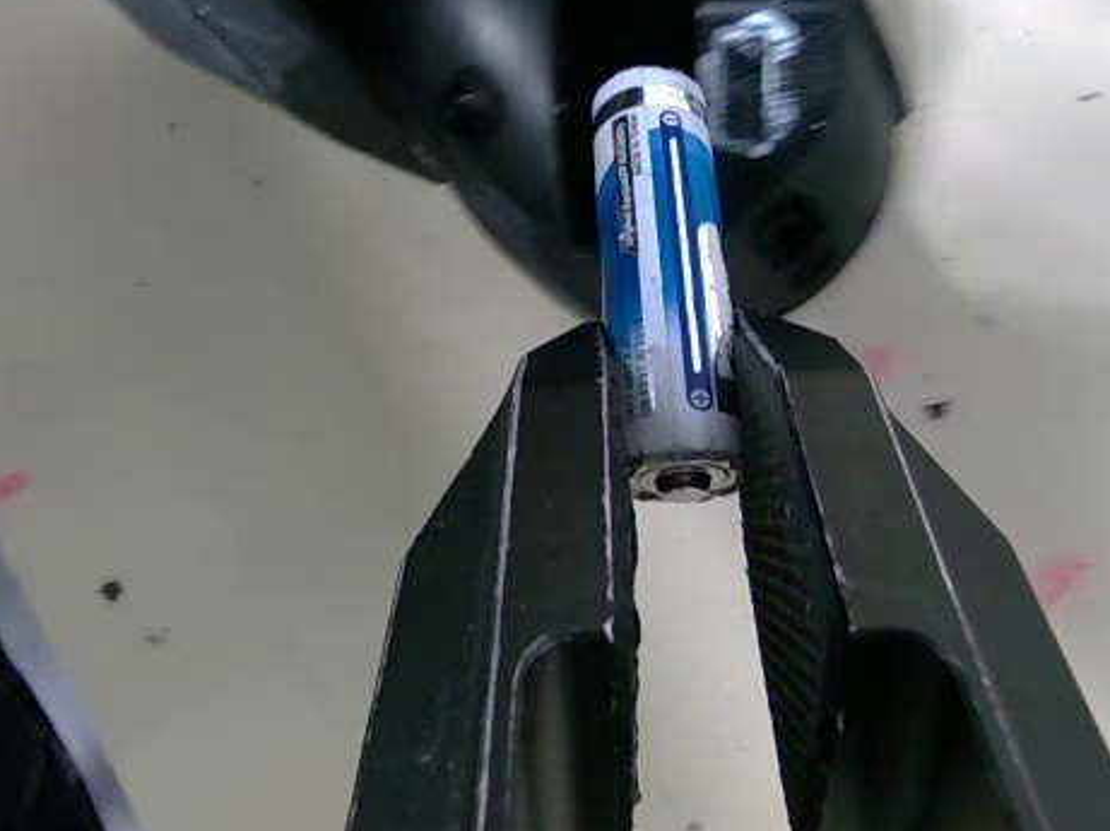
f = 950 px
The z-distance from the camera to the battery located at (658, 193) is 9.9 cm.
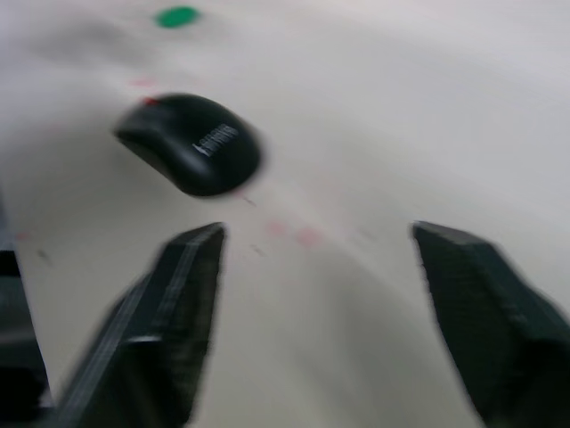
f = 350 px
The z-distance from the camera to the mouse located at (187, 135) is 21.3 cm.
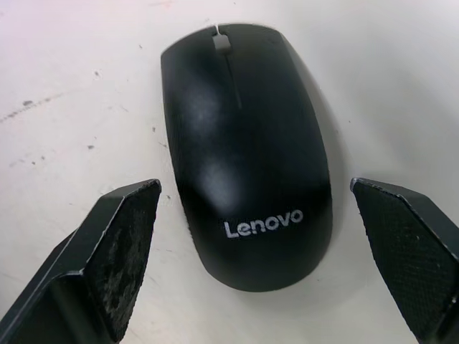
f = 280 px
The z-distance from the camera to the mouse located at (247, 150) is 9.5 cm.
